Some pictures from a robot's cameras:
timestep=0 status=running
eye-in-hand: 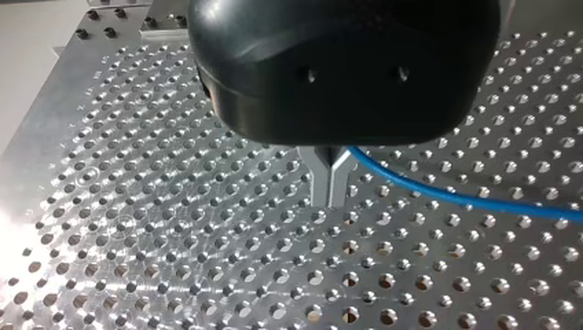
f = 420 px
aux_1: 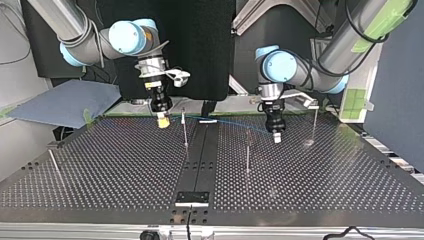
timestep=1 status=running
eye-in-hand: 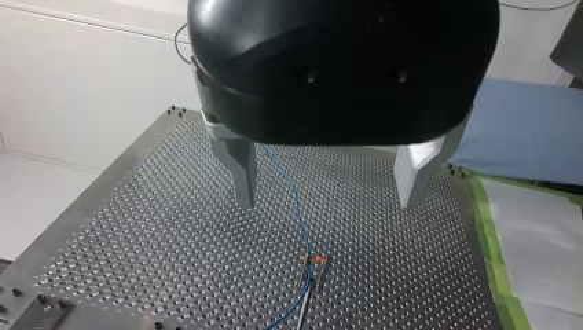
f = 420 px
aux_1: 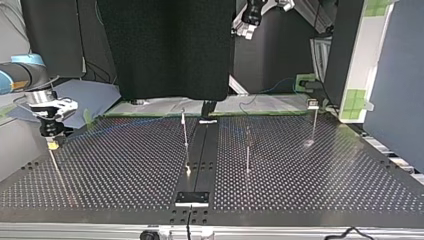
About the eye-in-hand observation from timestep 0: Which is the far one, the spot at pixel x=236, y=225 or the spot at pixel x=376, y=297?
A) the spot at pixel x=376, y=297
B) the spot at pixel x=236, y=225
B
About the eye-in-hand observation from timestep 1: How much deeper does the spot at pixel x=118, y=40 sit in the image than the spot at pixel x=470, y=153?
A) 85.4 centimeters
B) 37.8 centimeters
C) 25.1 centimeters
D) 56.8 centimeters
B
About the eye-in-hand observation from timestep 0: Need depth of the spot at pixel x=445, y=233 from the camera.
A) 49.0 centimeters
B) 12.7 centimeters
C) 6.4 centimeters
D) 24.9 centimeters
D
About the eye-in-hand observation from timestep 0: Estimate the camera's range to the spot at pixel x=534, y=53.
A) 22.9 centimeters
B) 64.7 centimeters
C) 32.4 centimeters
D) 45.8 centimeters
C
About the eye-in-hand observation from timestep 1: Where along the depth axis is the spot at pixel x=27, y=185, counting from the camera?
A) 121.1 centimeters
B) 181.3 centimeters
B
